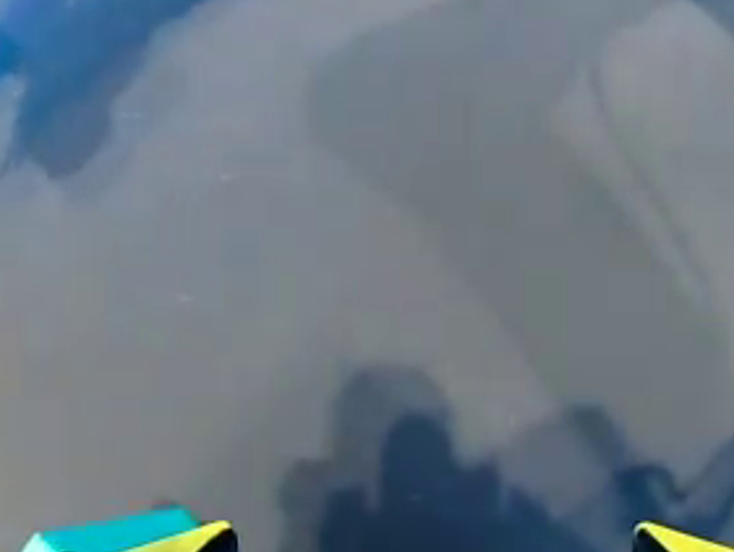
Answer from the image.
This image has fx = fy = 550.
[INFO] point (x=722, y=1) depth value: 0.389 m.
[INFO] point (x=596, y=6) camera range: 0.393 m.
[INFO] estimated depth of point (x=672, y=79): 0.366 m.
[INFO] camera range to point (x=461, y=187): 0.354 m.
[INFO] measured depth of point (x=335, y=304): 0.339 m.
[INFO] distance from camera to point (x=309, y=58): 0.399 m.
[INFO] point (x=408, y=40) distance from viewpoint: 0.395 m.
